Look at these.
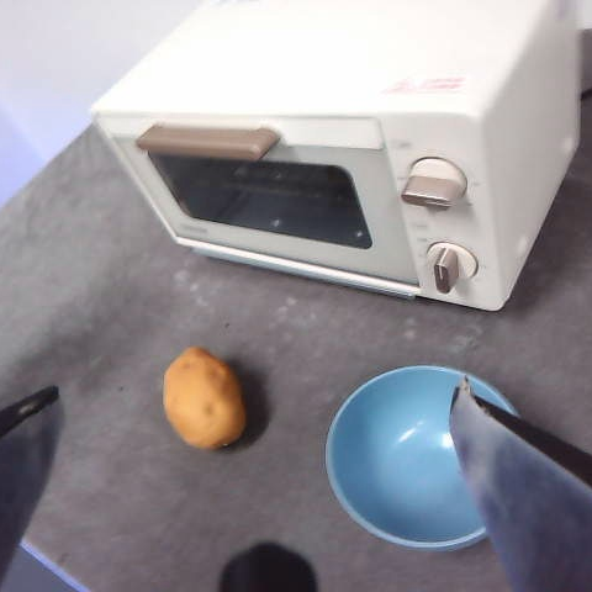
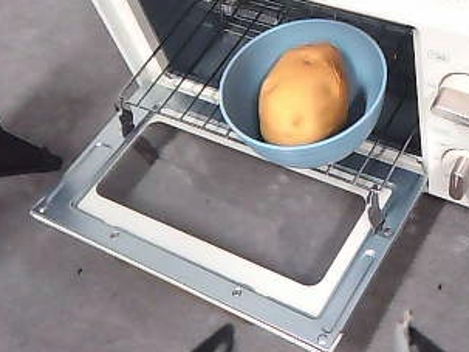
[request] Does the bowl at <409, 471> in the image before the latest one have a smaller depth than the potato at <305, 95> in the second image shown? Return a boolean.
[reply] True
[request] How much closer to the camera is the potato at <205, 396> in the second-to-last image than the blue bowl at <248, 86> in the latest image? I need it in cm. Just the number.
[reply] 8.0
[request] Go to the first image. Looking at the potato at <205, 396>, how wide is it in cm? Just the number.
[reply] 6.7
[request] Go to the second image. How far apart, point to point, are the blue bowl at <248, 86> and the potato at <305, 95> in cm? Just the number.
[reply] 6.1
